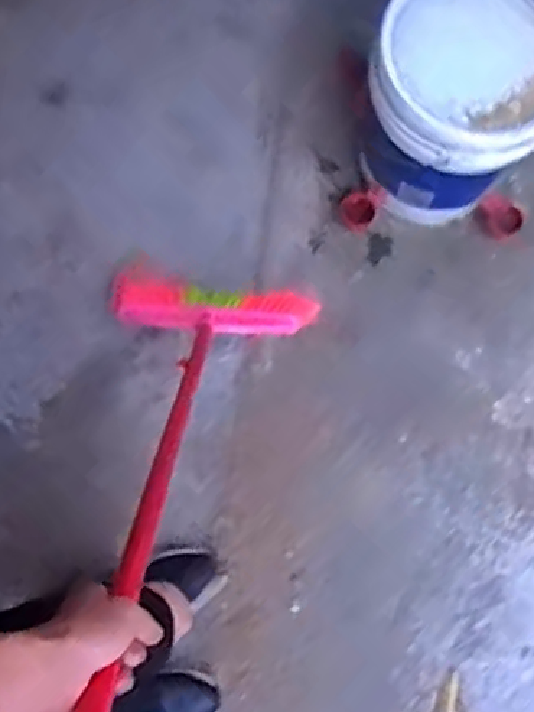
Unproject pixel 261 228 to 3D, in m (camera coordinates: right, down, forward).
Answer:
(-0.009, -0.236, 1.490)

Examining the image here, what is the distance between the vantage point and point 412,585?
1378 millimetres

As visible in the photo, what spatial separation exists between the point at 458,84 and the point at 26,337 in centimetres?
82.6

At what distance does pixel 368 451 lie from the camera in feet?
4.672

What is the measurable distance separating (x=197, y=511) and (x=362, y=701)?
0.414 meters

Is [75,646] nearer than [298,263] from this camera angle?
Yes

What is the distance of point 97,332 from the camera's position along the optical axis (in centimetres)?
142.1

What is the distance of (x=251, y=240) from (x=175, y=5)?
47.5 centimetres

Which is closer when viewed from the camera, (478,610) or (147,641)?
(147,641)

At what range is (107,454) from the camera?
1.374 meters

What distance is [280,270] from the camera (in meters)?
1.478

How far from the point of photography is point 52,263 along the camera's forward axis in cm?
145.0

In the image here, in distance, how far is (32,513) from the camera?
1366 millimetres

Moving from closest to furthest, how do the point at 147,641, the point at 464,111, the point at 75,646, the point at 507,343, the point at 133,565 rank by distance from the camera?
1. the point at 75,646
2. the point at 147,641
3. the point at 133,565
4. the point at 464,111
5. the point at 507,343

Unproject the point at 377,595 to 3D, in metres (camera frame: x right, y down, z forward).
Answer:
(0.188, 0.408, 1.373)

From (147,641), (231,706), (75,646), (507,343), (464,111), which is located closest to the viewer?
(75,646)

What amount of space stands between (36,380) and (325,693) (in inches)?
28.29

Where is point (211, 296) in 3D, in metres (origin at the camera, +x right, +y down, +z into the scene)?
(-0.093, -0.099, 1.340)

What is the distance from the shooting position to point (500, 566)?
138.2cm

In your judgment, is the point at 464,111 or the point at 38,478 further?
the point at 38,478

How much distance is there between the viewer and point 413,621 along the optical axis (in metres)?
1.364

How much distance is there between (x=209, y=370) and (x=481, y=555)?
566 mm

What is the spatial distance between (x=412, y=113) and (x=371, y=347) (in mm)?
442
